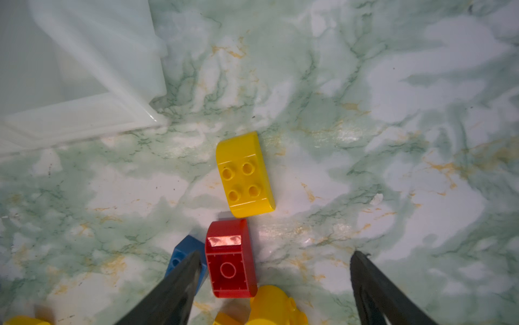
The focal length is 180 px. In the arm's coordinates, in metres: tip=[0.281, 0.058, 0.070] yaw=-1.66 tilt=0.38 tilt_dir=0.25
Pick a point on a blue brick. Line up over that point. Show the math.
Blue brick: pixel (195, 244)
Spot straight below the gripper: (281, 212)
Gap right in the picture ≈ -0.078 m
Gap up in the picture ≈ -0.031 m
Picture right, in the arm's axes = (cos(yaw), sin(yaw)) = (cos(-1.66), sin(-1.66)) = (-0.089, -0.996)
Picture up, in the arm's axes = (-sin(yaw), cos(yaw)) = (0.996, -0.089)
Move = gap right * picture right + gap up * picture up = -0.078 * (-0.089, -0.996) + (-0.031) * (0.996, -0.089) = (-0.024, 0.080) m
Target = tip + move = (0.281, 0.058) + (-0.024, 0.080) = (0.257, 0.138) m
Length of the move = sqrt((-0.024)^2 + 0.080^2) = 0.084 m
Lined up before the move (within 0.02 m)? 0.084 >= 0.02, so no
